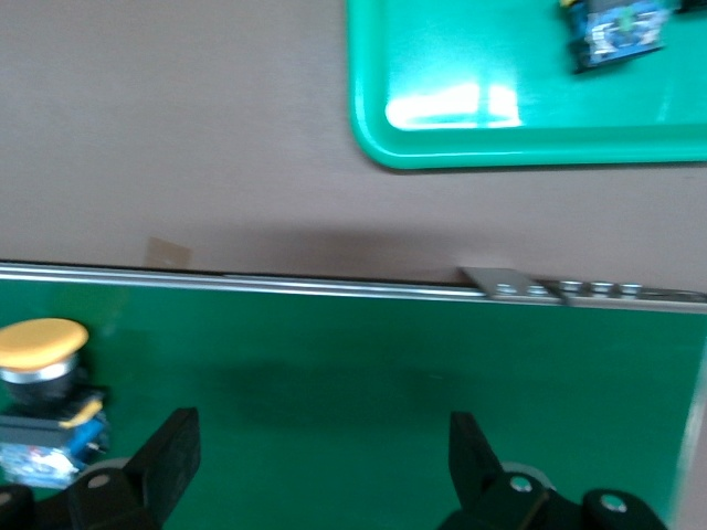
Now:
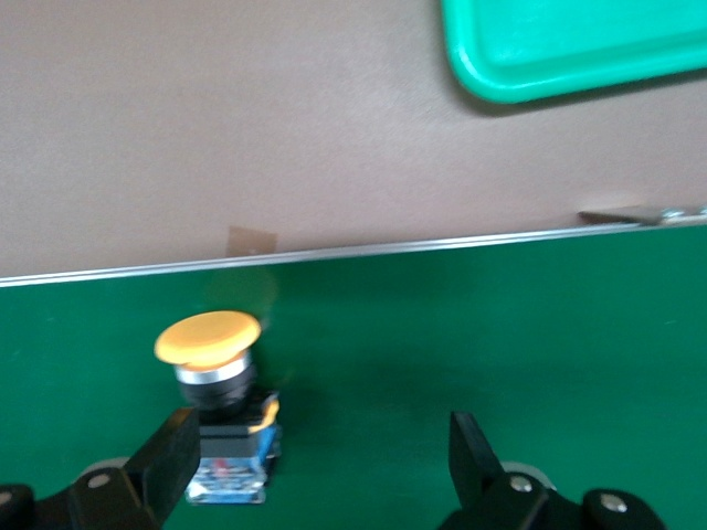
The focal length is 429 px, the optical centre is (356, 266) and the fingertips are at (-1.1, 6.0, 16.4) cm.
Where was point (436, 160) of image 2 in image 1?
[337, 204]
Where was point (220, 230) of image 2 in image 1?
[140, 238]
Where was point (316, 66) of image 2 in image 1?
[242, 106]
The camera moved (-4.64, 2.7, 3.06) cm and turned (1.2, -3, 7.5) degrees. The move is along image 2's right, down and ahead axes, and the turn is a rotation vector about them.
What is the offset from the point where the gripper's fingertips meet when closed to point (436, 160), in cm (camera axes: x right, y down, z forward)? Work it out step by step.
Match in image 1: (337, 204)
Lens distortion: small
Without the rotation = (337, 204) rotated by (-1.2, 3, -7.5) degrees = (352, 215)
Parallax in x = 352 - 436 = -84 px
Pixels from centre = 352 - 356 = -4 px
Depth = (focal length * move right - pixels from centre * move ahead) / parallax = (429 * (-4.64) - (-4) * 3.06) / (-84) = (-1990.56 - (-12.24)) / (-84) = -1978.32 / (-84) = 23.6 cm
Right of the camera = (x - centre x) * depth / focal length = (436 - 356) * 23.6 / 429 = 4.4 cm
Down from the camera = (y - centre y) * depth / focal length = (160 - 266) * 23.6 / 429 = -5.8 cm
From the fingertips = (right, down, depth) - fingertips = (4.4, -5.8, 23.6) - (-1.1, 6.0, 16.4) = (5.5, -11.8, 7.2) cm
Between the fingers? no
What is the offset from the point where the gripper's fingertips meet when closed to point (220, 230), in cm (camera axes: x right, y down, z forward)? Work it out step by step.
Match in image 1: (140, 238)
Lens distortion: small
Without the rotation = (140, 238) rotated by (-1.2, 3, -7.5) degrees = (166, 274)
Parallax in x = 166 - 220 = -54 px
Pixels from centre = 166 - 356 = -190 px
Depth = (focal length * move right - pixels from centre * move ahead) / parallax = (429 * (-4.64) - (-190) * 3.06) / (-54) = (-1990.56 - (-581.4)) / (-54) = -1409.16 / (-54) = 26.1 cm
Right of the camera = (x - centre x) * depth / focal length = (220 - 356) * 26.1 / 429 = -8.3 cm
Down from the camera = (y - centre y) * depth / focal length = (230 - 266) * 26.1 / 429 = -2.2 cm
From the fingertips = (right, down, depth) - fingertips = (-8.3, -2.2, 26.1) - (-1.1, 6.0, 16.4) = (-7.2, -8.2, 9.7) cm
Between the fingers? no
